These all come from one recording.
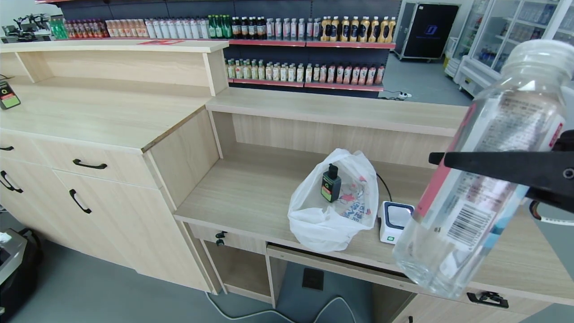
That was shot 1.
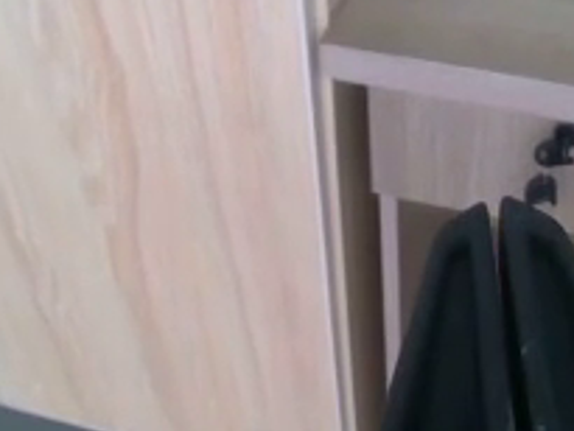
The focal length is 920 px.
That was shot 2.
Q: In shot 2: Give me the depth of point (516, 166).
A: 64.1 centimeters.
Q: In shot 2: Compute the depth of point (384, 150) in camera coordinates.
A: 67.3 centimeters.
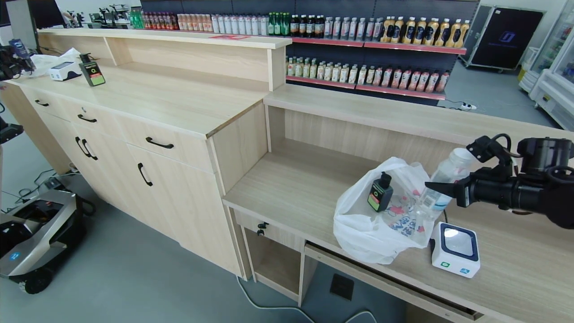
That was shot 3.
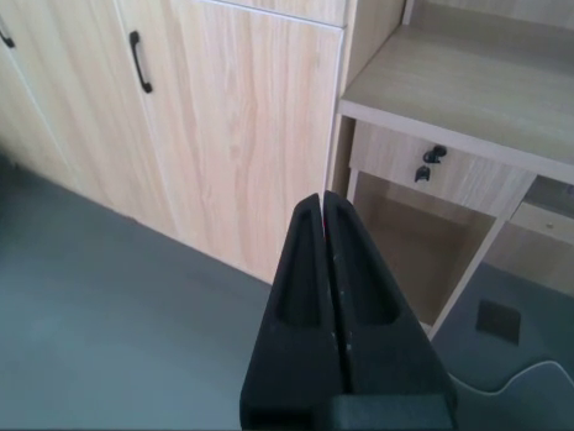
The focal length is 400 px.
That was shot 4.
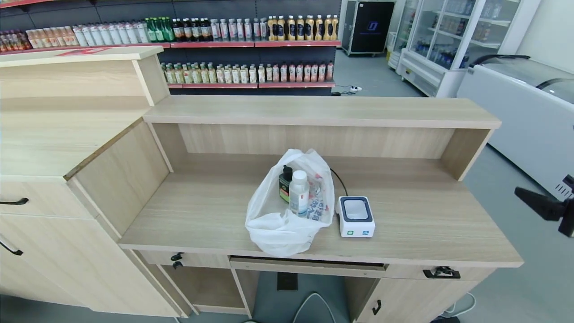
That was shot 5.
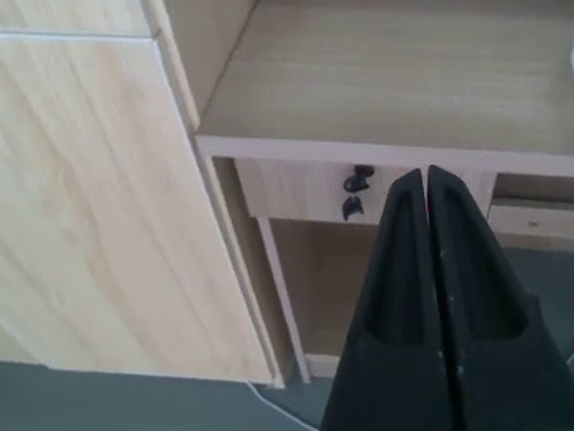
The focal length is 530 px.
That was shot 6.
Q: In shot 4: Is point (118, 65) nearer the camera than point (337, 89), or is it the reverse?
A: Point (337, 89).
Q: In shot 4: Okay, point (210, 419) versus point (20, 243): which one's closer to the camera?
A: Point (210, 419).
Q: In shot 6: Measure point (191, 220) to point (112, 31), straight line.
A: 24.3 centimeters.
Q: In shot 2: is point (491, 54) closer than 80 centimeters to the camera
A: Yes.
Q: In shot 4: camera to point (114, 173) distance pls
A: 104.3 centimeters.
